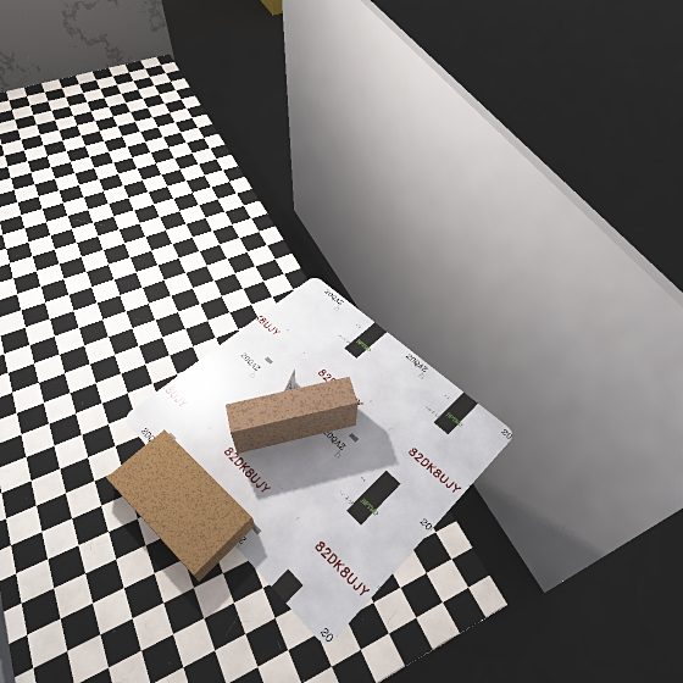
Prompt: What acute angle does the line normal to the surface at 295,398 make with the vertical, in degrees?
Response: 0

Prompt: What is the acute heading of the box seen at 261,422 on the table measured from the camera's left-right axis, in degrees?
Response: 15

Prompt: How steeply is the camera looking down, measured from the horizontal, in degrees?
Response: 56

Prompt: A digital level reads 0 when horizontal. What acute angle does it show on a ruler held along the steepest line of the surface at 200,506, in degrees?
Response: 0

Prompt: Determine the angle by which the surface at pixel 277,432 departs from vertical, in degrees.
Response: 0

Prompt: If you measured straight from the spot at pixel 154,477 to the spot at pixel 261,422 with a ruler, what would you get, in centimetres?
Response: 17.9

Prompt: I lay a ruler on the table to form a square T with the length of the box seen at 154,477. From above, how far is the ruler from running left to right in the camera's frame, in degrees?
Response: 50

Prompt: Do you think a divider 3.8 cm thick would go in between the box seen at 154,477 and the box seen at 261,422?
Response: Yes.

